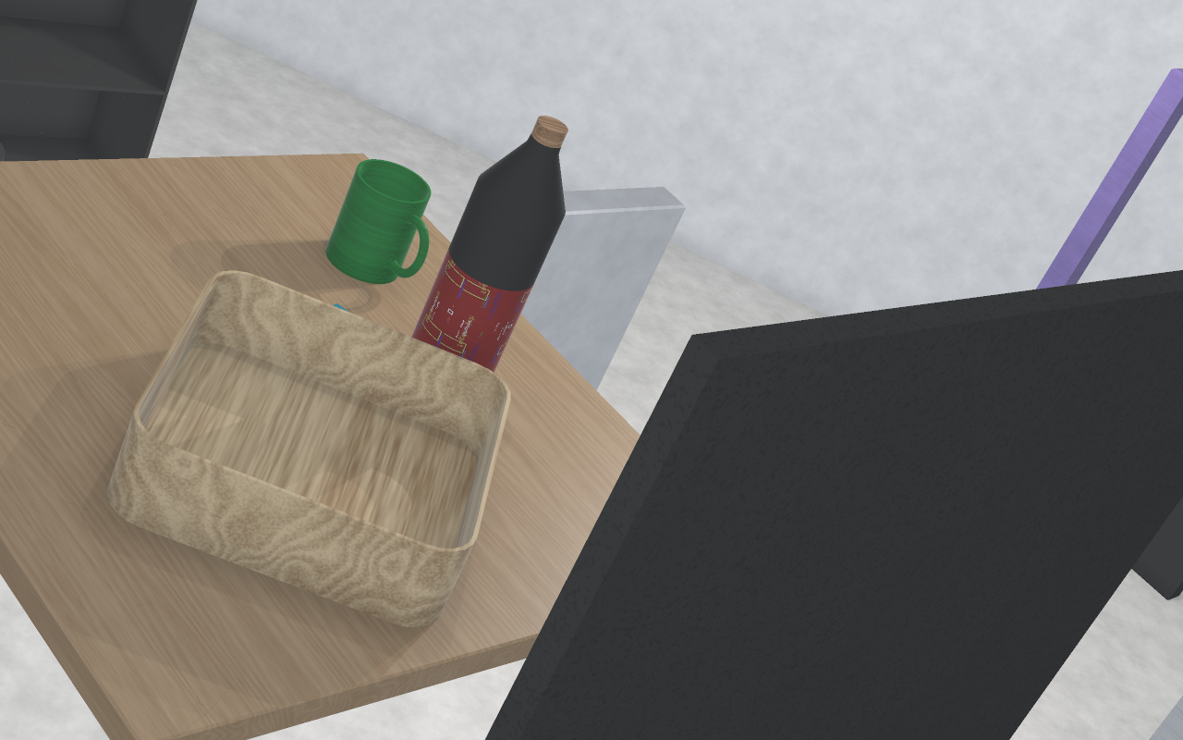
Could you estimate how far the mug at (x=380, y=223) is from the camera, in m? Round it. 1.9
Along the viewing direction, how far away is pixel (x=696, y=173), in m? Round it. 4.4
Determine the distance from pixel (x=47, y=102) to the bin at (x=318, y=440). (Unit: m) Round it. 1.5
